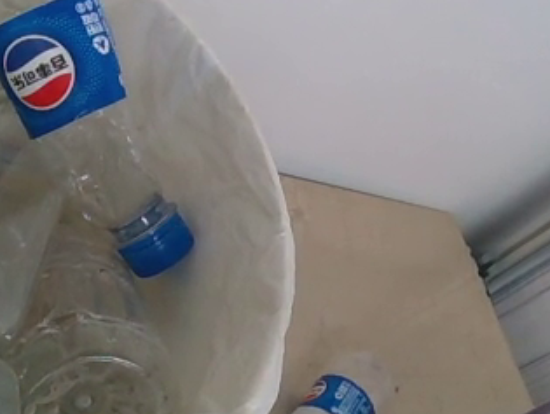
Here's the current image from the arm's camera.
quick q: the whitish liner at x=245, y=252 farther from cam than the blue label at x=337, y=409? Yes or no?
No
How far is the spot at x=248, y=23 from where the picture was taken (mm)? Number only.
591
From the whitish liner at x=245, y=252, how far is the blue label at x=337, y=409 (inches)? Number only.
13.2
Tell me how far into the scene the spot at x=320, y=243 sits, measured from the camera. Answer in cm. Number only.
73.8
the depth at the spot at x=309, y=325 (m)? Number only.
0.660
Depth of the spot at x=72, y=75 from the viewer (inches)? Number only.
9.5
